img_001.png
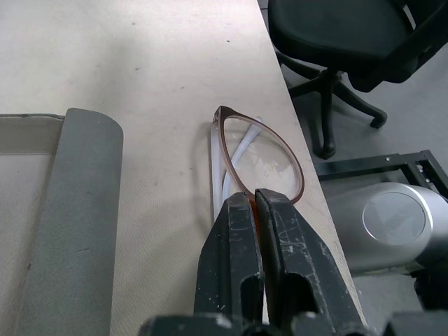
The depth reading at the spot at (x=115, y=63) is 0.16 meters.
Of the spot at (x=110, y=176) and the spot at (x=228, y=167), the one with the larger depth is the spot at (x=228, y=167).
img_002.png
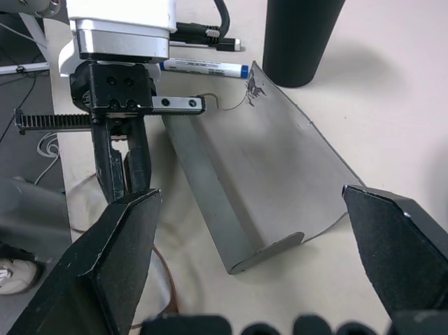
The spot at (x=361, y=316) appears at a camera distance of 0.14 meters.
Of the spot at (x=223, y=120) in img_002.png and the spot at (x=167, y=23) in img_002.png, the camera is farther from the spot at (x=223, y=120) in img_002.png.
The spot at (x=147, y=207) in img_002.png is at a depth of 0.09 meters.
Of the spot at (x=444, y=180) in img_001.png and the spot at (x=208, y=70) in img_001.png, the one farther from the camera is the spot at (x=444, y=180) in img_001.png.
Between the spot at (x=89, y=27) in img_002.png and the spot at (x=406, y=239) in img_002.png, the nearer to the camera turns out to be the spot at (x=406, y=239) in img_002.png.
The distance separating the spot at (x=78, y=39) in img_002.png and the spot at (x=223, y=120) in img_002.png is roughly 0.12 meters.
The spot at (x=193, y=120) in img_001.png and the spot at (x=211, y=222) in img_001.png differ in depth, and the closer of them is the spot at (x=211, y=222) in img_001.png.
